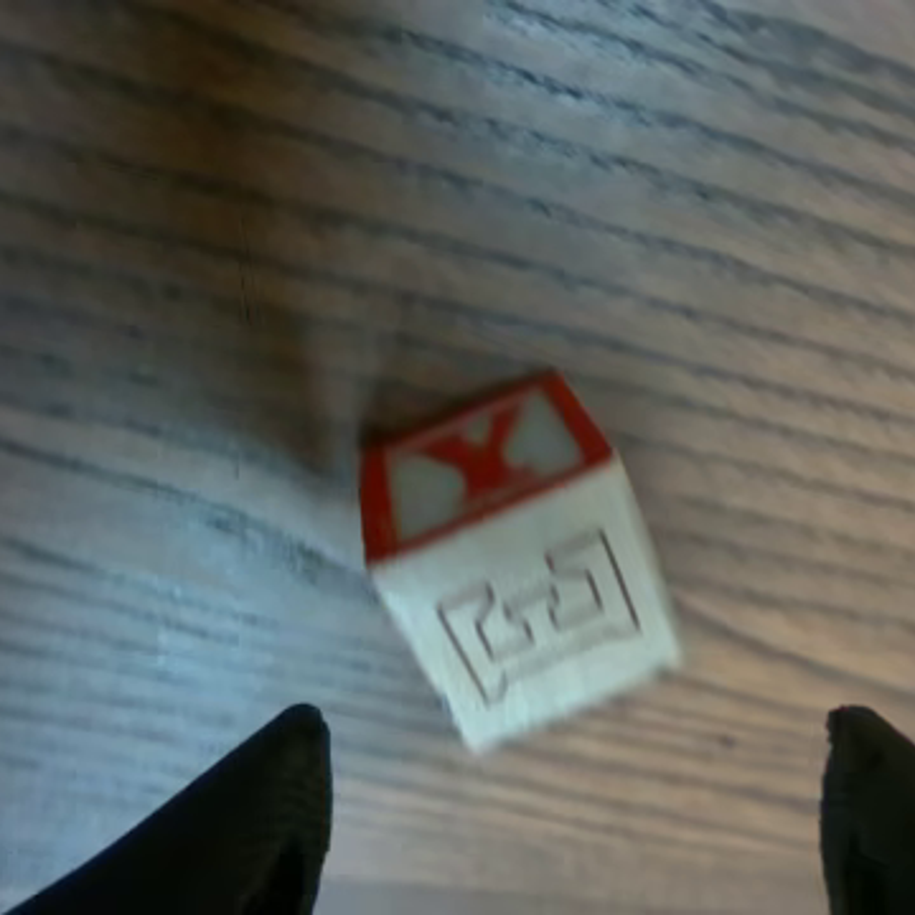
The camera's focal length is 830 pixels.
[request] Compute the lateral displacement of the block @ x=509, y=550 from the center of the fingertips.
[reply] left 0.5 cm
[request] In the wrist camera, up or down from the end effector centerline, how far is the block @ x=509, y=550?
[reply] up 2.5 cm
